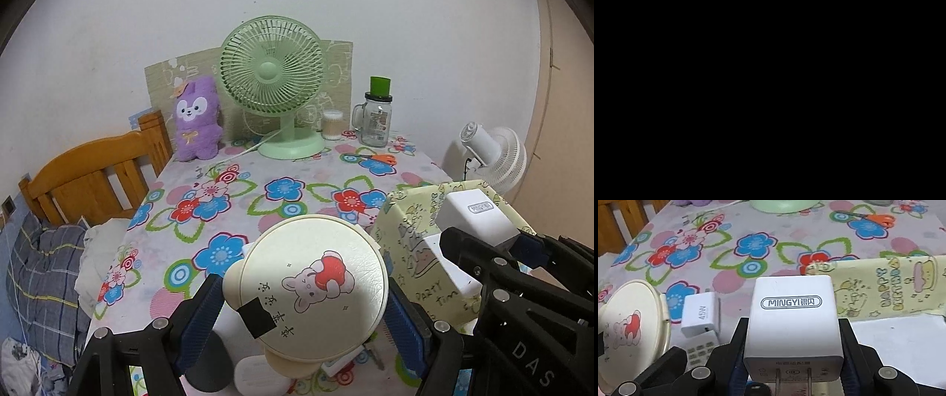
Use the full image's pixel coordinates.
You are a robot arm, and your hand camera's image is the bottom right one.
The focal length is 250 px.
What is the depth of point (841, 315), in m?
0.284
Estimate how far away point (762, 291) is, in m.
0.113
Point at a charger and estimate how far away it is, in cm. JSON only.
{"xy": [793, 323], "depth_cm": 10.0}
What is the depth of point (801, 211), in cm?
53.9
